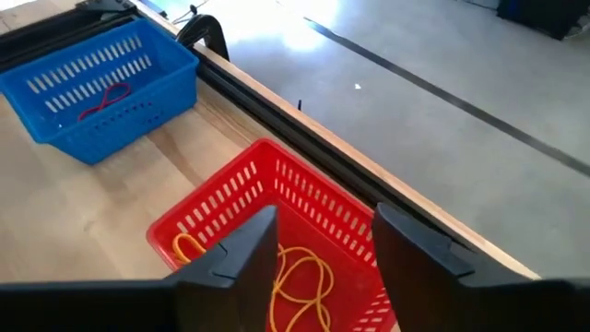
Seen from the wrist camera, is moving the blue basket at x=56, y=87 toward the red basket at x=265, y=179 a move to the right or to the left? right
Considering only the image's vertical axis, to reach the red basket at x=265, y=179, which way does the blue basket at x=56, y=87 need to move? down
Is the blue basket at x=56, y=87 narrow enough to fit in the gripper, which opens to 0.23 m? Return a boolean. true
